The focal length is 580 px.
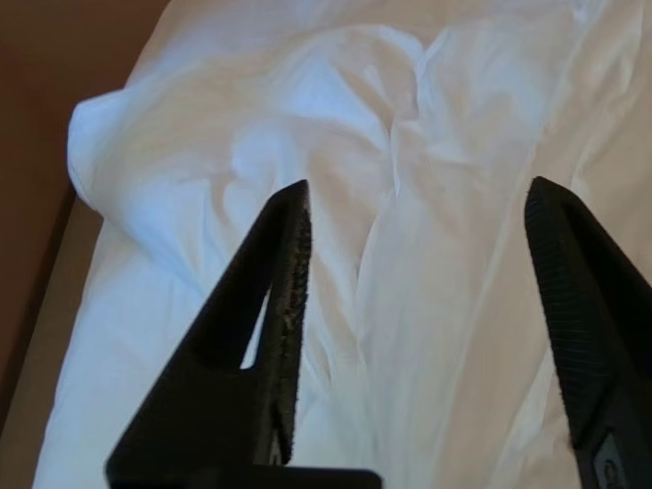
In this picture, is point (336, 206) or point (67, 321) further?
point (67, 321)

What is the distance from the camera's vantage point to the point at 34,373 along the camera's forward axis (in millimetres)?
1691

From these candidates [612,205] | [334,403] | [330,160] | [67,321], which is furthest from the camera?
[67,321]

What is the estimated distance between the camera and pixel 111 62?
2.29 meters

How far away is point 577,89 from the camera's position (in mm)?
438

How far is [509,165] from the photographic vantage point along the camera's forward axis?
451 millimetres

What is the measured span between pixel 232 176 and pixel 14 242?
1531 millimetres

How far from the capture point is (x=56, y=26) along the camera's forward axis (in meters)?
2.17

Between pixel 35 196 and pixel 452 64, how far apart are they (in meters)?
1.90

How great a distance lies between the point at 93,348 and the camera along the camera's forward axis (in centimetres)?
72.4

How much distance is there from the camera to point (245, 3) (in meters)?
1.34

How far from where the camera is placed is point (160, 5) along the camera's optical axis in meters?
2.18

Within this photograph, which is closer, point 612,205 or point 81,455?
point 612,205

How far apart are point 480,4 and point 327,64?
23.0cm

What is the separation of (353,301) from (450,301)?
0.12m

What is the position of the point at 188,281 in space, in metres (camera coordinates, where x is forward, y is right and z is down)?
(0.710, -0.163, 0.043)

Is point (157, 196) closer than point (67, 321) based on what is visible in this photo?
Yes

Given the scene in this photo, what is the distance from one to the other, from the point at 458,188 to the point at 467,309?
0.367 feet

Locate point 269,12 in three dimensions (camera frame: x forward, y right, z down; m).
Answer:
(1.246, -0.121, -0.503)

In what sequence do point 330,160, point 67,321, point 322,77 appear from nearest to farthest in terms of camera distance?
point 330,160
point 322,77
point 67,321

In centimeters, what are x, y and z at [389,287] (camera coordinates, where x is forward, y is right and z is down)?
(49.4, 5.5, 3.6)

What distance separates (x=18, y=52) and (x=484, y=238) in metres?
2.29

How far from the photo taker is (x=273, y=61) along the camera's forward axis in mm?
857
